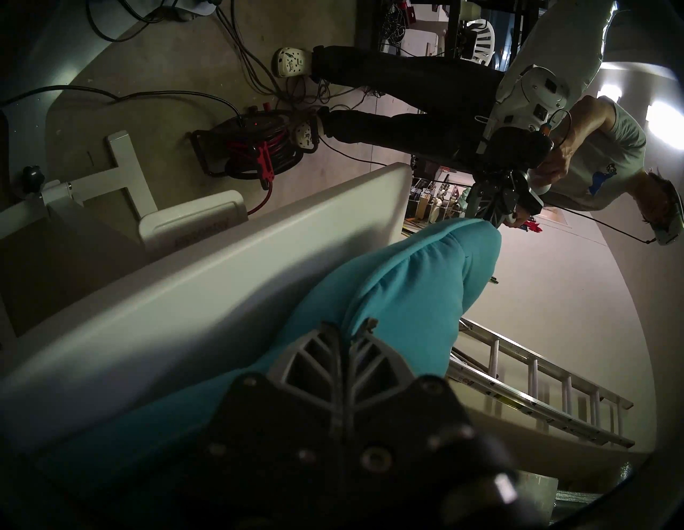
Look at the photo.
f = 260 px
Can you tell how much farther the camera is from the teal fabric at pixel column 400, row 295 than from the spot at column 403, row 390 in millimeters? Format: JSON
Answer:
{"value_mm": 78}
Depth of the spot at column 223, row 406 from the viewer in millimeters? Format: JSON
Answer:
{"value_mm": 66}
Give me the range from the camera to the spot at column 262, row 79. Use millimeters. Format: JSON
Answer:
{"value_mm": 979}
Determine whether the spot at column 119, row 318 or the spot at column 285, row 13 is closer to the camera. Format: JSON
Answer:
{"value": "spot at column 119, row 318"}
How far away from the viewer does the spot at column 506, row 367 sit in millimeters? Format: JSON
Answer:
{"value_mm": 1680}
How far does the spot at column 167, row 343 lie from the point of view of this shot in millimeters? Format: JSON
Answer:
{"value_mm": 96}
